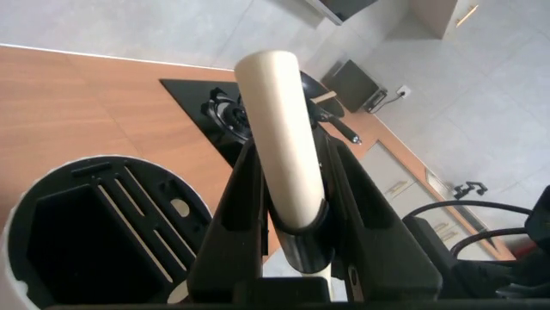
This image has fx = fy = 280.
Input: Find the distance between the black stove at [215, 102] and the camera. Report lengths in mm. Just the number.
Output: 784
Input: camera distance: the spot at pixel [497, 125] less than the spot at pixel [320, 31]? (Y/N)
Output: N.
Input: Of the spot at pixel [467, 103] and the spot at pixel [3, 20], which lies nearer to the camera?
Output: spot at pixel [3, 20]
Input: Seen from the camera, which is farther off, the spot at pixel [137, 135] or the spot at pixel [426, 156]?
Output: spot at pixel [426, 156]
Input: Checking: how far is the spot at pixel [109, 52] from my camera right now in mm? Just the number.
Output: 674
